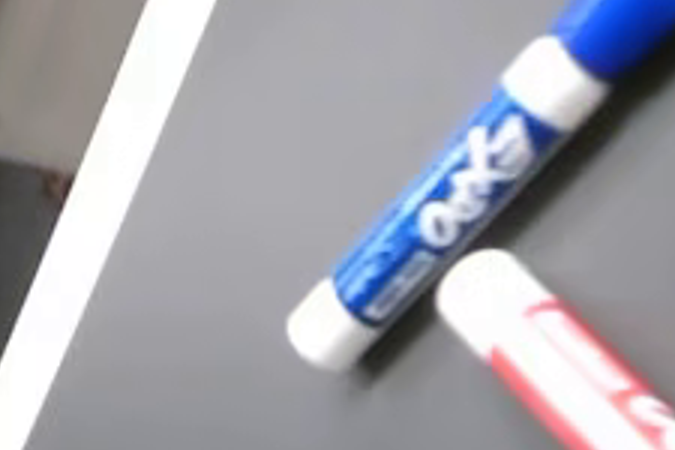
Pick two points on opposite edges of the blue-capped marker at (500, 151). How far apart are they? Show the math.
True size ≈ 1.6 cm
Edges: (470, 121), (528, 178)
Apparent size = √((528 − 470)² + (178 − 121)²) = 81 px
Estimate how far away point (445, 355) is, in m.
0.23
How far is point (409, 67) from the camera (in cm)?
25.4
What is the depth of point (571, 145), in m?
0.21
